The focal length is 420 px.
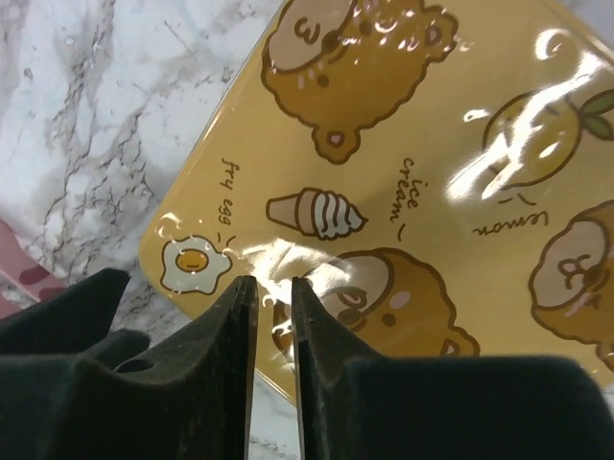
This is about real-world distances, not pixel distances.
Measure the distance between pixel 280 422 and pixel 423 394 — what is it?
11.54 inches

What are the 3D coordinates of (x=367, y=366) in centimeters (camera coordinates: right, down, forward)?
(0.5, 1.1, 3.4)

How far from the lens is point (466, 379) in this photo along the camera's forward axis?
1.31 inches

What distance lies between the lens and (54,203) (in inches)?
11.18

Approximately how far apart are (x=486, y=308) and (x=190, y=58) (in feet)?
0.63

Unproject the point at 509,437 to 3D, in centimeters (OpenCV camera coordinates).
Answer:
(1.5, 1.5, 3.1)

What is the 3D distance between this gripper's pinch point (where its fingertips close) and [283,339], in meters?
0.05

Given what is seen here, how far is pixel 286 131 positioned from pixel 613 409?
0.23 meters

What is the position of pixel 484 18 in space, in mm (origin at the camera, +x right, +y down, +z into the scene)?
(55, -65, 130)

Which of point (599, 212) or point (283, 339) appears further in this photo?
point (283, 339)

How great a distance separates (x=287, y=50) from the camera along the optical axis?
0.472ft

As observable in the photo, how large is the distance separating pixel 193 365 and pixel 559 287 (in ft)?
0.46

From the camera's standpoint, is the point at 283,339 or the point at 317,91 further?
the point at 283,339

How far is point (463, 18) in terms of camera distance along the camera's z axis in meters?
0.13

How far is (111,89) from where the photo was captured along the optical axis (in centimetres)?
24.2

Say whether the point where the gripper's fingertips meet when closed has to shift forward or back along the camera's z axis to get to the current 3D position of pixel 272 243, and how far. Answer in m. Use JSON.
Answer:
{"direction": "forward", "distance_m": 0.025}

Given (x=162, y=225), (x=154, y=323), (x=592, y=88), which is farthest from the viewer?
(x=154, y=323)

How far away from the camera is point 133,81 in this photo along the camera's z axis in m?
0.24

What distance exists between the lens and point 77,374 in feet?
0.11

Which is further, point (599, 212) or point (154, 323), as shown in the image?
point (154, 323)

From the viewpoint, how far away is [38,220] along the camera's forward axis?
29.3 centimetres

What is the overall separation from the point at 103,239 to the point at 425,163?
22.9 centimetres

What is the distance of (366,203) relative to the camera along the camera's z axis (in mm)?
160

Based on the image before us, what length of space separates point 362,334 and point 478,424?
5.99 inches

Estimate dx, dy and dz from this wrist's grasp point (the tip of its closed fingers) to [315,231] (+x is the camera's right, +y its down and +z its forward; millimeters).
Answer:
(15, -19, 20)

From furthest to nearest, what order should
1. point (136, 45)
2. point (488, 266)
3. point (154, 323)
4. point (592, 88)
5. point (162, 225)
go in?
point (154, 323) > point (136, 45) > point (162, 225) > point (488, 266) > point (592, 88)

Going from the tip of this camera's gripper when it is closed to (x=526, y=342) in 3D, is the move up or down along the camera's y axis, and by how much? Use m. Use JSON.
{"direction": "down", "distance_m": 0.025}
